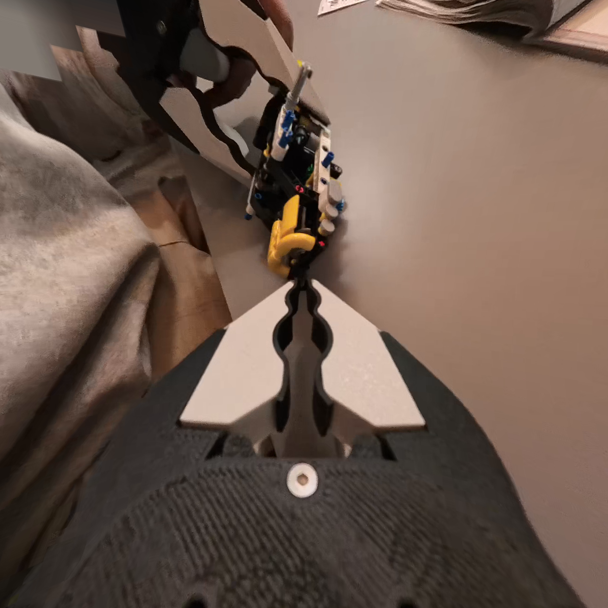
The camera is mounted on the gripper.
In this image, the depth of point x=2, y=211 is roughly 6 in.
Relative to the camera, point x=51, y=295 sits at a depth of 6 in.
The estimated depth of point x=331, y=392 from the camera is 3 in.
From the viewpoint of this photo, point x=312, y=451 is 6 in away.
